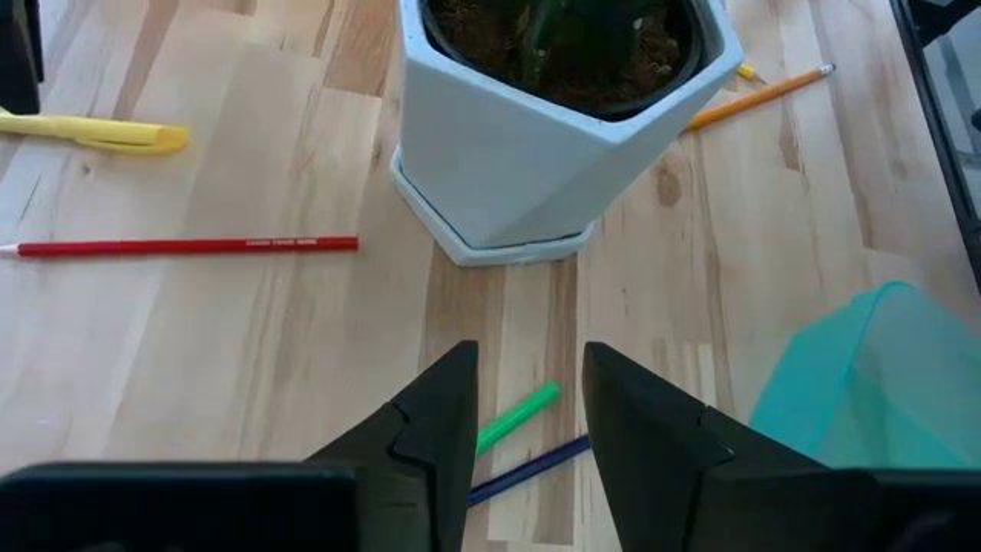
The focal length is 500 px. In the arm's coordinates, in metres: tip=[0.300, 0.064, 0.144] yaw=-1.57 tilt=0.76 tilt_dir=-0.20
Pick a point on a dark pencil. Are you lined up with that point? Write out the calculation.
Dark pencil: at (529, 466)
Where the gripper would land if lowered vertically: (457, 435)
Offset right in the image: about 0.037 m
Offset up in the image: about -0.014 m
Image right, in the arm's axes = (cos(yaw), sin(yaw)) = (cos(-1.57), sin(-1.57)) = (0.001, -1.000)
Image up, in the arm's axes = (-sin(yaw), cos(yaw)) = (1.000, 0.001)
Move = offset right * image right + offset up * image up = 0.037 * (0.001, -1.000) + (-0.014) * (1.000, 0.001) = (-0.014, -0.037) m
New position = tip + move = (0.300, 0.064) + (-0.014, -0.037) = (0.286, 0.027) m
Length of the move = sqrt((-0.014)^2 + (-0.037)^2) = 0.040 m
Lined up (within 0.02 m)? 0.040 >= 0.02, so no
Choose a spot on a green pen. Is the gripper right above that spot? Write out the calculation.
Green pen: at (517, 414)
Where the gripper would land if lowered vertically: (457, 435)
Offset right in the image: about 0.030 m
Offset up in the image: about 0.011 m
Image right, in the arm's axes = (cos(yaw), sin(yaw)) = (cos(-1.57), sin(-1.57)) = (0.001, -1.000)
Image up, in the arm's axes = (-sin(yaw), cos(yaw)) = (1.000, 0.001)
Move = offset right * image right + offset up * image up = 0.030 * (0.001, -1.000) + 0.011 * (1.000, 0.001) = (0.011, -0.030) m
New position = tip + move = (0.300, 0.064) + (0.011, -0.030) = (0.311, 0.034) m
Length of the move = sqrt(0.011^2 + (-0.030)^2) = 0.032 m
Lined up (within 0.02 m)? 0.032 >= 0.02, so no
